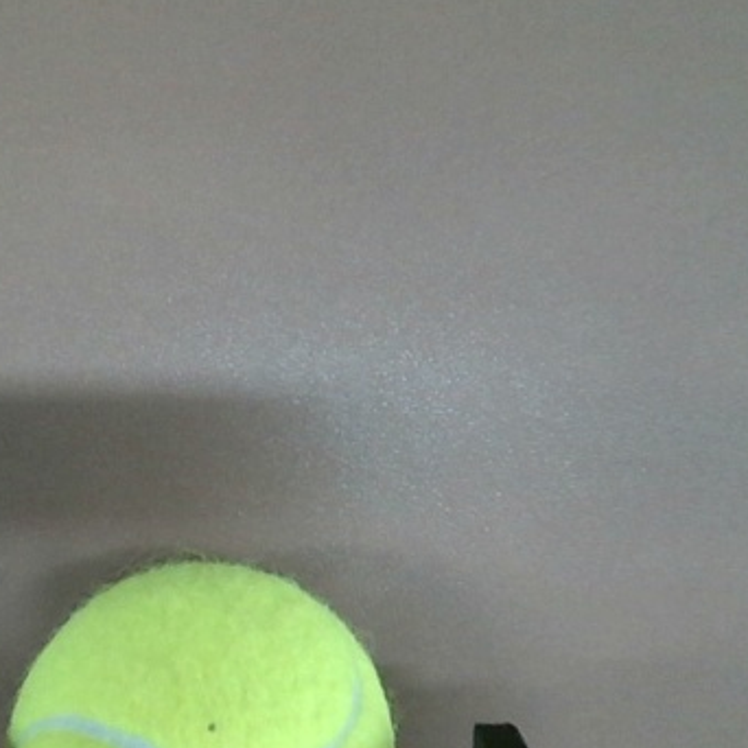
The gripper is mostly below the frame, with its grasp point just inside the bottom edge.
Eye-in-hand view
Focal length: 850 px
fingertips to the yellow-green tennis ball, full move in tool frame pls
Answer in a sentence.
Head 0.0 inches to the left, 1.0 inches up and 1.8 inches back.
